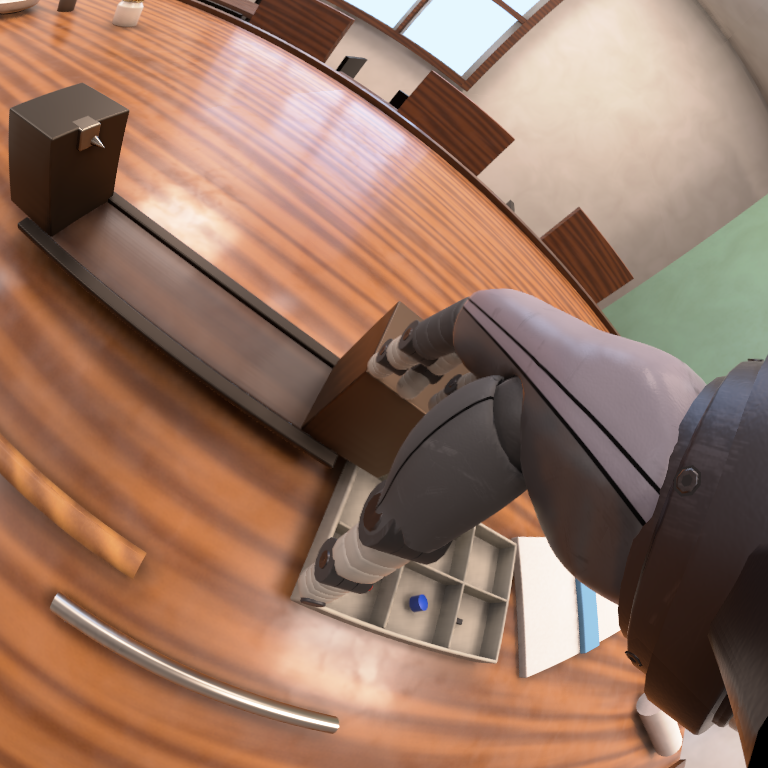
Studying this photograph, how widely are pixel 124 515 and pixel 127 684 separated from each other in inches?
4.82

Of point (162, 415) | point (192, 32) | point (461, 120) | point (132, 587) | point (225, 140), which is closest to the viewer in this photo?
point (132, 587)

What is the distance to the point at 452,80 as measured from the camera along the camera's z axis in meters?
2.588

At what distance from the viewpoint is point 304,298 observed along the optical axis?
0.401 meters

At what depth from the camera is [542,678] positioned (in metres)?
0.342

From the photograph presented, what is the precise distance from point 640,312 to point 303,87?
257.7 cm

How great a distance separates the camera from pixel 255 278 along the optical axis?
1.221 ft

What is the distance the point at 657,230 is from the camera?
300.7 centimetres

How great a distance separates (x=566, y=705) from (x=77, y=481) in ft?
2.021

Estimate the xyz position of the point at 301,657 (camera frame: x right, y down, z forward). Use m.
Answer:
(-0.063, 0.209, 0.230)

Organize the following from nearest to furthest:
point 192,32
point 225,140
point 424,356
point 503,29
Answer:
1. point 424,356
2. point 225,140
3. point 192,32
4. point 503,29

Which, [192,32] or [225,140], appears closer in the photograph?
[225,140]

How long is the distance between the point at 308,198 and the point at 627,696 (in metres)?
1.020

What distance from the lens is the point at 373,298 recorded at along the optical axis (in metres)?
0.471

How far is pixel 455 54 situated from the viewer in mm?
2398

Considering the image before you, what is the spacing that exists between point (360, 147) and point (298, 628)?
82.1cm

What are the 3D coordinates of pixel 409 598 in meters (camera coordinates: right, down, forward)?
(0.023, 0.195, 0.303)

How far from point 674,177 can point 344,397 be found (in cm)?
425.9

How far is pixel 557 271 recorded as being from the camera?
3.654 ft

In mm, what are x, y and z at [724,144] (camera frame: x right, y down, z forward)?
(3355, -2360, 2045)

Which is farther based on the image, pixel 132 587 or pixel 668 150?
pixel 668 150

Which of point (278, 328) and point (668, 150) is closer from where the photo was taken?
point (278, 328)

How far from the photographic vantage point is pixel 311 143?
58.1cm
